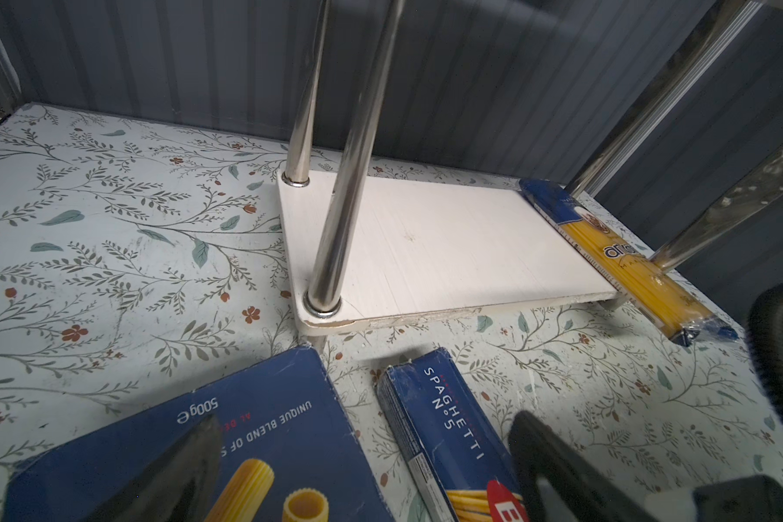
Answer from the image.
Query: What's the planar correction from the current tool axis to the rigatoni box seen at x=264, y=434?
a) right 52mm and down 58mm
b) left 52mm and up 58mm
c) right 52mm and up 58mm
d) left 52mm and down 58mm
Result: d
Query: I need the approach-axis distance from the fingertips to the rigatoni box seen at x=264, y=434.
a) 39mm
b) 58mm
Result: a
